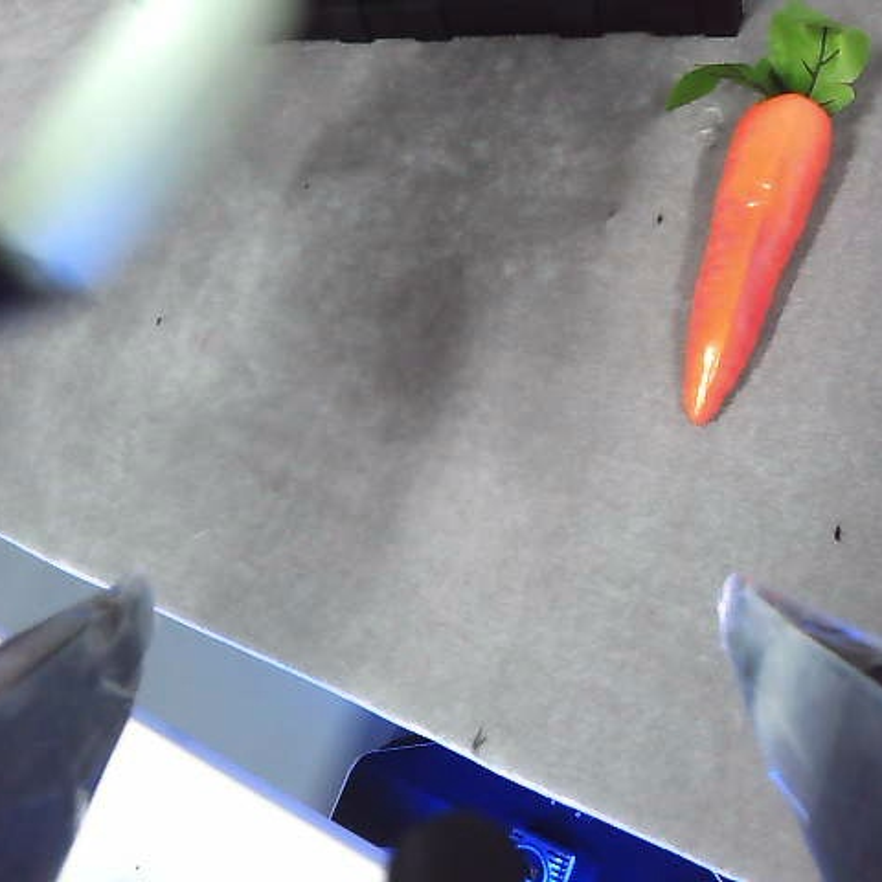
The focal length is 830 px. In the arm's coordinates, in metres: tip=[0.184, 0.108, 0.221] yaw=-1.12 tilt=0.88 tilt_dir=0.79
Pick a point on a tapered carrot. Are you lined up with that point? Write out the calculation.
Tapered carrot: pixel (746, 248)
Going straight down, the gripper lands at: (651, 735)
Gap right in the image ~ 0.062 m
Gap up in the image ~ 0.179 m
Image right, in the arm's axes = (cos(yaw), sin(yaw)) = (cos(-1.12), sin(-1.12)) = (0.436, -0.900)
Image up, in the arm's axes = (-sin(yaw), cos(yaw)) = (0.900, 0.436)
Move = gap right * image right + gap up * image up = 0.062 * (0.436, -0.900) + 0.179 * (0.900, 0.436) = (0.188, 0.022) m
Goal = tip + move = (0.184, 0.108) + (0.188, 0.022) = (0.372, 0.130) m
Length of the move = sqrt(0.188**2 + 0.022**2) = 0.189 m
Lined up (within 0.02 m)? 0.189 >= 0.02, so no
